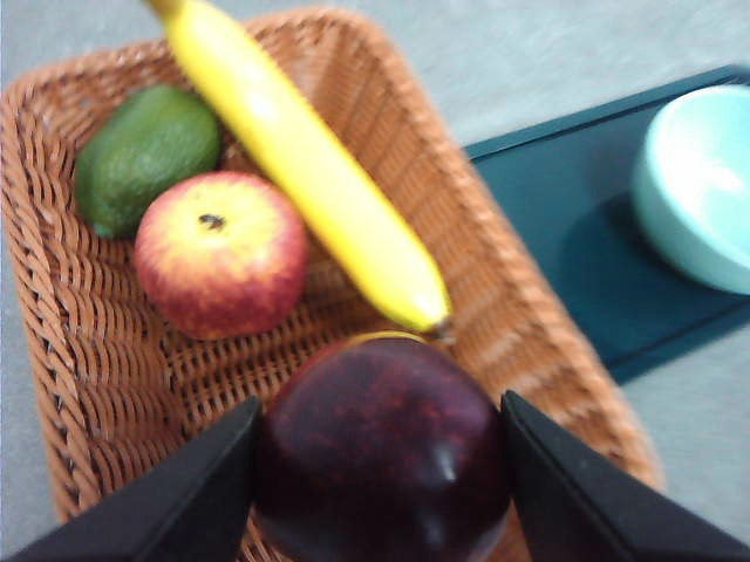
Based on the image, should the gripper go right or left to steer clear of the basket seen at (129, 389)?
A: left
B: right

B

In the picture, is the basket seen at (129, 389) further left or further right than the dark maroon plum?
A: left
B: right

A

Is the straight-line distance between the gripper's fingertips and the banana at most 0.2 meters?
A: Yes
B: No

A

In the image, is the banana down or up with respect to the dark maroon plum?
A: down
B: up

B

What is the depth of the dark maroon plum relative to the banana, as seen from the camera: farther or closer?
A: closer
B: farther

A

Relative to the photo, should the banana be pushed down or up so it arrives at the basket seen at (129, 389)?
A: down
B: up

A

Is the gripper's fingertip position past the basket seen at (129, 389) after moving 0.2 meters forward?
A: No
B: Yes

B

